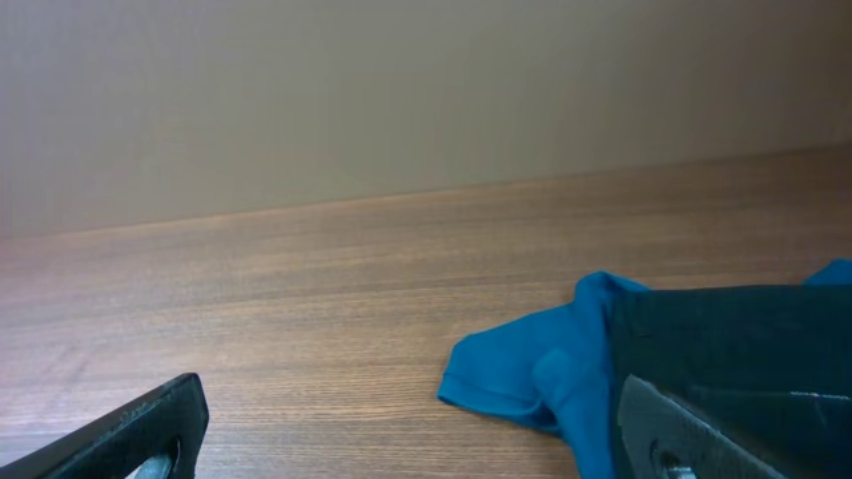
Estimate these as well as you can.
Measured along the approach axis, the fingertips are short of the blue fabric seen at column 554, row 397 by 13 cm.
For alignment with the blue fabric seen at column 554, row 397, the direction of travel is right.
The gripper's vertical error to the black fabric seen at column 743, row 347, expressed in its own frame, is 11 cm down.
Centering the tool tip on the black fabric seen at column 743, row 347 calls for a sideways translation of 21 cm right.
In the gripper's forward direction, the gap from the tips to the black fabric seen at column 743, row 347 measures 15 cm.
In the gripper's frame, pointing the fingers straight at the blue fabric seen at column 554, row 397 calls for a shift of 8 cm right and 12 cm down.
